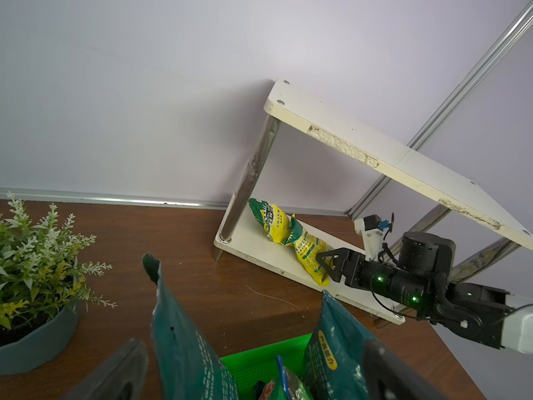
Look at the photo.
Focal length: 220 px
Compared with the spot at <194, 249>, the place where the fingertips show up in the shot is lower.
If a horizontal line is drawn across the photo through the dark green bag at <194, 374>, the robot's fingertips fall above it.
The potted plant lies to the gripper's left.
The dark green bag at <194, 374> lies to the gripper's left.
